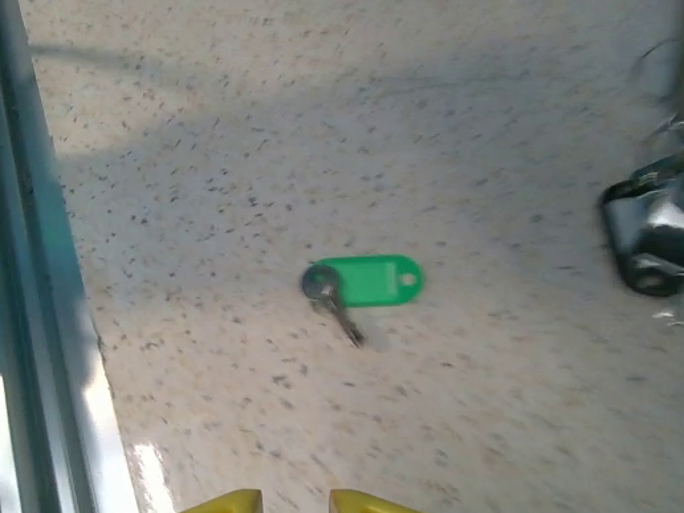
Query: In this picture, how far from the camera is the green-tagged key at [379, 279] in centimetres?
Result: About 21.2 centimeters.
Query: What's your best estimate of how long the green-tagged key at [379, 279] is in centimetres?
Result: About 3.4 centimeters.
